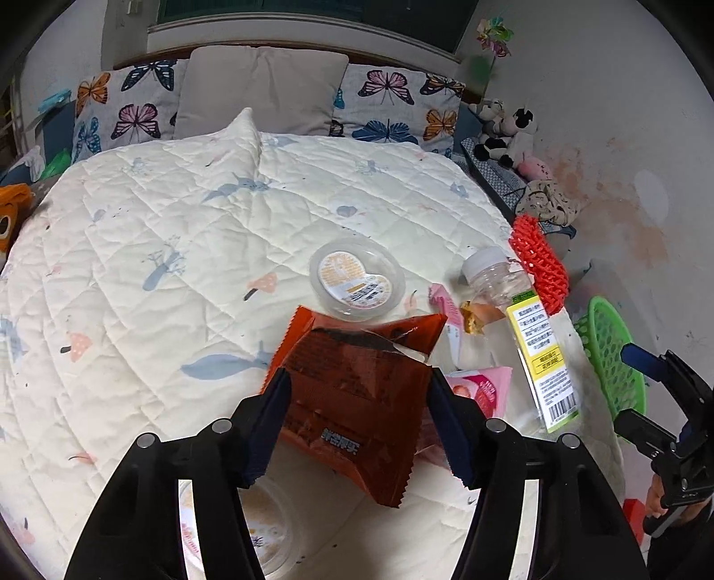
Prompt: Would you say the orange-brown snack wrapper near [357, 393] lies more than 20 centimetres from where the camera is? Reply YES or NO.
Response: NO

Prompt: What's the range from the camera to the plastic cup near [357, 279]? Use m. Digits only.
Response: 0.203

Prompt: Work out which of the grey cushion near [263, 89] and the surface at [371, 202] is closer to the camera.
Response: surface at [371, 202]

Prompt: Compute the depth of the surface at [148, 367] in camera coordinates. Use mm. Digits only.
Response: 146

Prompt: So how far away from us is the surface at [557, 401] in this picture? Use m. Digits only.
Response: 0.145

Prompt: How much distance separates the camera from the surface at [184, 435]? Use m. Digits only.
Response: 0.131

